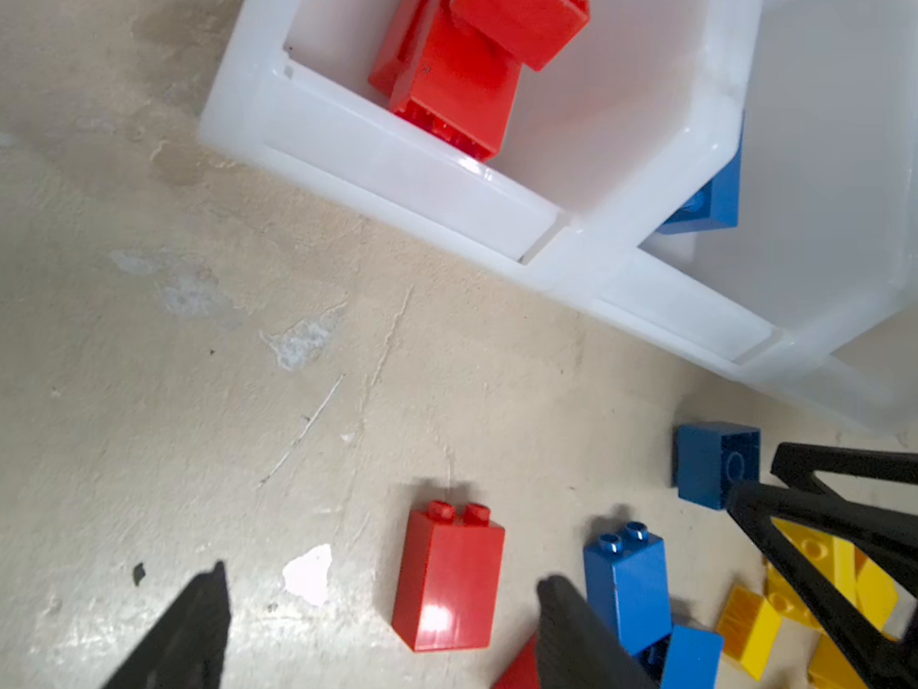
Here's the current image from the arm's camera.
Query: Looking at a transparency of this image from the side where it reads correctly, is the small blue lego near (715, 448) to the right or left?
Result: right
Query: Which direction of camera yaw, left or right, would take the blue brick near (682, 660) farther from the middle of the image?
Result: left
